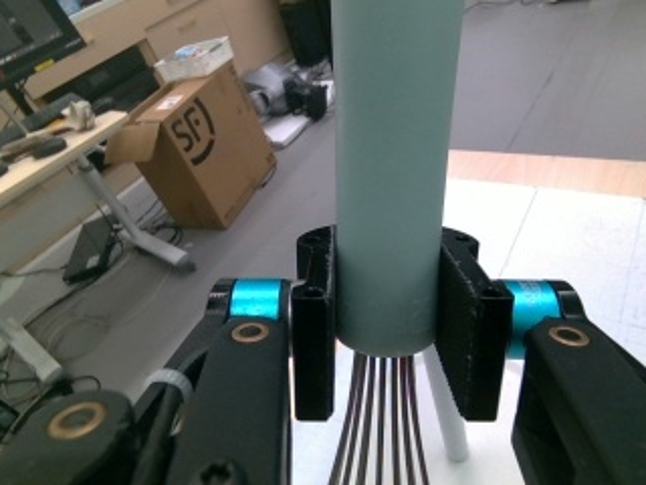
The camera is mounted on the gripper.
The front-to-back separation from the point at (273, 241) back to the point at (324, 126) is 2.0 feet.
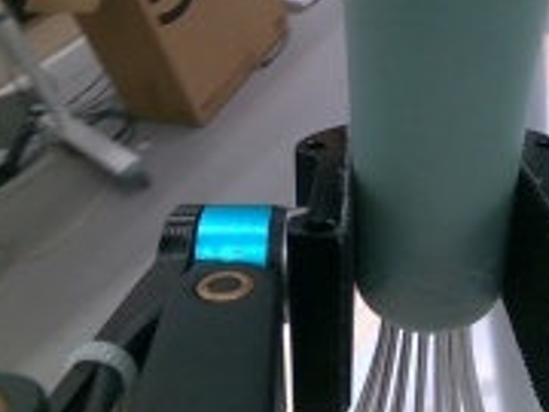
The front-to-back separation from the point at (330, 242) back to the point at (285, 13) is 7.1 feet.
